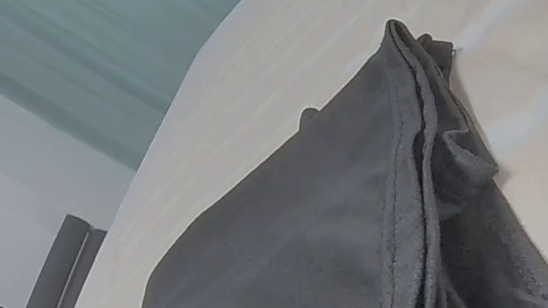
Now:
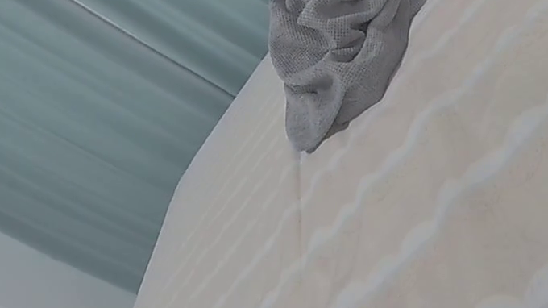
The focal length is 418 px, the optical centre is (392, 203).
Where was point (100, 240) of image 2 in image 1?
[108, 112]
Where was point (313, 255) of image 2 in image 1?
[428, 1]
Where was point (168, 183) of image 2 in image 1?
[186, 56]
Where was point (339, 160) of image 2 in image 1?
out of view
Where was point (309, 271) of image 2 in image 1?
[425, 13]
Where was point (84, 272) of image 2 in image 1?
[87, 146]
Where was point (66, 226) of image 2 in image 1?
[75, 94]
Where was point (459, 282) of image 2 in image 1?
out of view
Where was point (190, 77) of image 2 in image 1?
out of view
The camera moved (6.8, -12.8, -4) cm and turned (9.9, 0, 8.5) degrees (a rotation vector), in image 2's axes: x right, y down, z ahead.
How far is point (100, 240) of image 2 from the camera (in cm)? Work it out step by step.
In image 1: (108, 112)
Lens distortion: too large to triangulate
Depth ≈ 214.0 cm
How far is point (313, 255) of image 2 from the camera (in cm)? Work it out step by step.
In image 1: (428, 1)
Lens distortion: too large to triangulate
Depth ≈ 31.5 cm
